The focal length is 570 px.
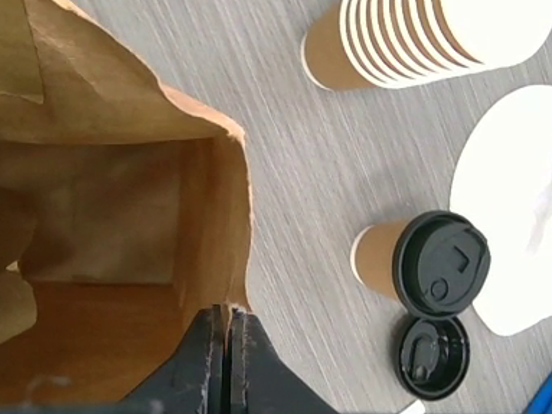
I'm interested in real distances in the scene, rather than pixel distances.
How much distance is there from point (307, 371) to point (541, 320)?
297mm

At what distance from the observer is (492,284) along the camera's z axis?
581mm

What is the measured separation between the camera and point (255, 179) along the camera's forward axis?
491mm

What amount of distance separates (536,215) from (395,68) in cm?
23.3

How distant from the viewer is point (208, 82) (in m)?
0.472

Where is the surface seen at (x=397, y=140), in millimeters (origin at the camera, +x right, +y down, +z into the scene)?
(115, -62, 553)

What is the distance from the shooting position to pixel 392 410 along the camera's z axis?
557mm

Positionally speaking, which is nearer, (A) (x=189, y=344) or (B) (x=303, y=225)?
(A) (x=189, y=344)

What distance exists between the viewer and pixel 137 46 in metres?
0.447

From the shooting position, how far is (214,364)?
9.7cm

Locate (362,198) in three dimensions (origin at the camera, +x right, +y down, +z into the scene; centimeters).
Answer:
(8.0, -0.7, 53.8)

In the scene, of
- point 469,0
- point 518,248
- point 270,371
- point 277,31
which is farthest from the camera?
point 518,248

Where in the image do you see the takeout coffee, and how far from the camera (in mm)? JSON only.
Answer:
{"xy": [424, 263], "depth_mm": 439}

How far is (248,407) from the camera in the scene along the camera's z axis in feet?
0.255

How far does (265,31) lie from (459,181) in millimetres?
245

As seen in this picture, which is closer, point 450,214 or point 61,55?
point 61,55

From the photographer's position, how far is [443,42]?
1.128 ft

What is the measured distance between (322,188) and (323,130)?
52 millimetres

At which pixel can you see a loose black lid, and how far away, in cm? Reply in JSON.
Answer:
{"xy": [434, 357], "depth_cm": 56.7}
